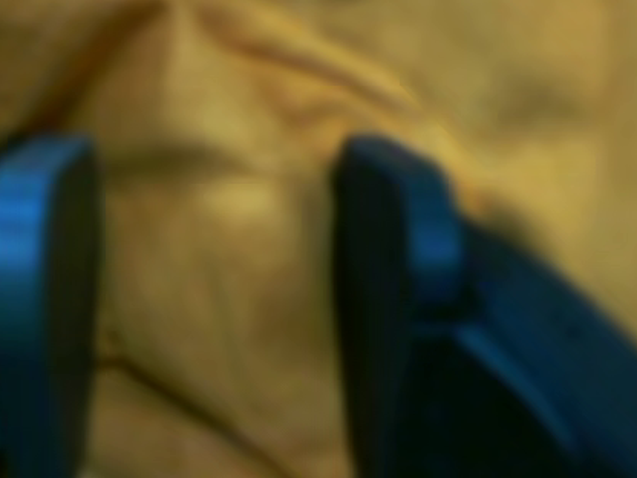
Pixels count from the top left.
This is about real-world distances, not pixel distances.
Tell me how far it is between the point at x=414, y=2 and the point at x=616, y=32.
2.5 cm
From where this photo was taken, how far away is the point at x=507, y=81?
11.2 cm
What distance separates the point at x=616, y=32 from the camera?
10.7 cm
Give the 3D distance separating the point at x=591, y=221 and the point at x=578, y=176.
0.6 cm
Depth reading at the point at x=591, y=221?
10.8 cm
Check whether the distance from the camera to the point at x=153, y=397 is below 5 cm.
no
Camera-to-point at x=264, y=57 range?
11.6 cm
